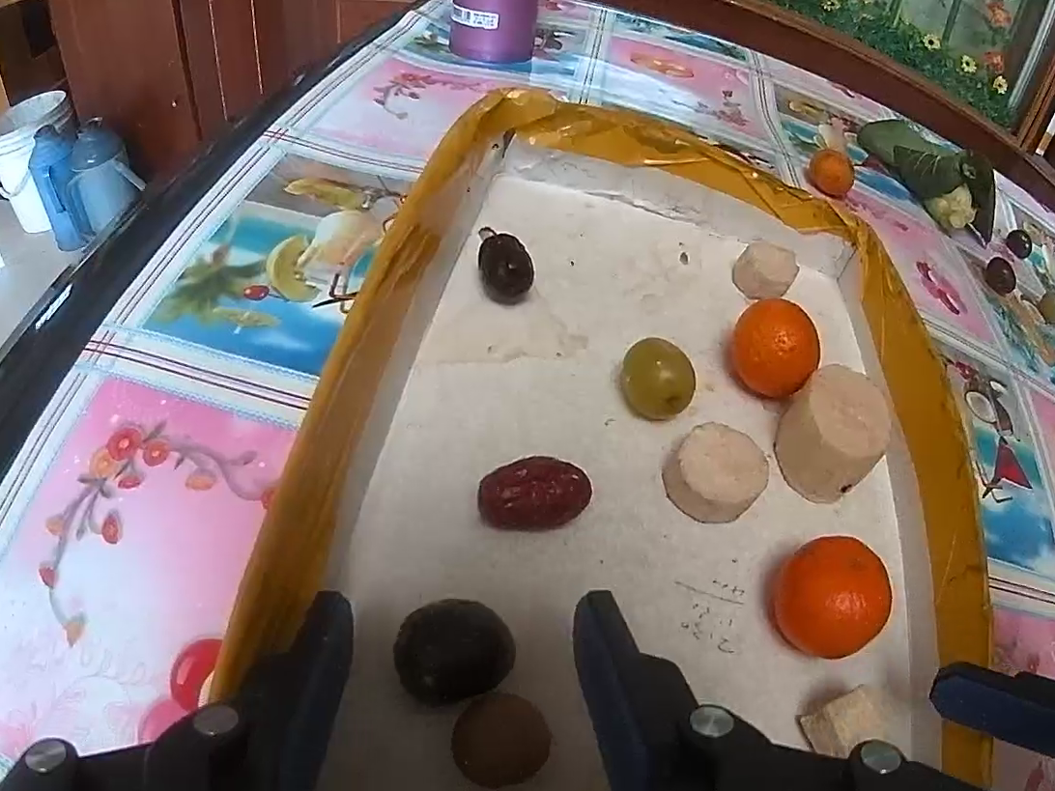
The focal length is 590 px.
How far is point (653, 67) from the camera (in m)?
0.381
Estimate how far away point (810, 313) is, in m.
0.221
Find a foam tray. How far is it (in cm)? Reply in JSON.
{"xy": [361, 330], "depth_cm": 13.6}
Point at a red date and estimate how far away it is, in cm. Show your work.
Location: (532, 493)
Edge pixels: (477, 494), (591, 494)
Span in the image = 591 - 477 = 114 px
Real span ~ 3.0 cm
Distance = focal length * real span / span in the image = 590 * 3.0 / 114 = 15.5 cm
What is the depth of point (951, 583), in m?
0.134
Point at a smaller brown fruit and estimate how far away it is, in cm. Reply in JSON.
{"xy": [500, 739], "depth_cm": 11.1}
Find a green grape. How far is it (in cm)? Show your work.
Location: (656, 378)
Edge pixels: (626, 351), (685, 409)
Span in the image = sqrt((685 - 626)**2 + (409 - 351)**2) = 83 px
Real span ~ 2.5 cm
Distance = focal length * real span / span in the image = 590 * 2.5 / 83 = 17.8 cm
